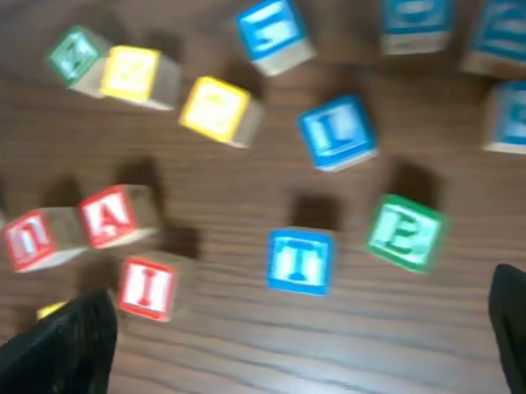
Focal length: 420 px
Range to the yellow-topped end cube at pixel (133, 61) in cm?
24.3

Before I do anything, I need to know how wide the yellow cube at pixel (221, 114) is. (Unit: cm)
4.2

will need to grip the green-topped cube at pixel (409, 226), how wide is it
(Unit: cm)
3.1

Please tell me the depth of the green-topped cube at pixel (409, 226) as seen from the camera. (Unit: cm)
19.8

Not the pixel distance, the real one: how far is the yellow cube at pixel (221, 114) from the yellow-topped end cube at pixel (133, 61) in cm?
6.6

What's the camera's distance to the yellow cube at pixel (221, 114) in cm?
22.6

